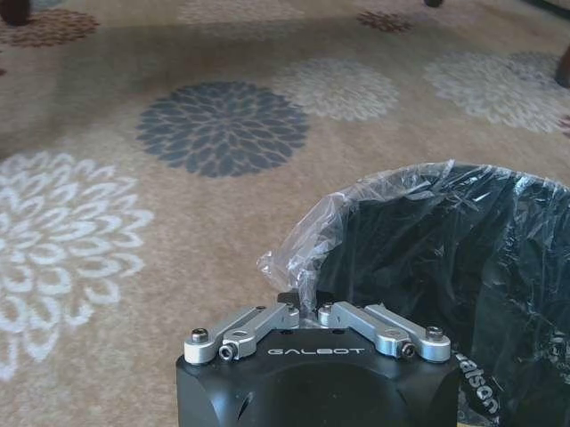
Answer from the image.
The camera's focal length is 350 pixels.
[INFO] the spot at pixel (x=139, y=140) vs the spot at pixel (x=227, y=303) nearer camera: the spot at pixel (x=227, y=303)
[INFO] distance from camera to the spot at pixel (x=17, y=300): 47.3 centimetres
[INFO] camera-to-spot at pixel (x=498, y=154) distance: 78.4 centimetres
[INFO] depth of the spot at pixel (x=230, y=359): 12.5 centimetres
[INFO] closest between the spot at pixel (x=544, y=166) and the spot at pixel (x=133, y=34): the spot at pixel (x=544, y=166)
[INFO] d(the spot at pixel (x=17, y=300), the spot at pixel (x=544, y=166)): 100.4 centimetres
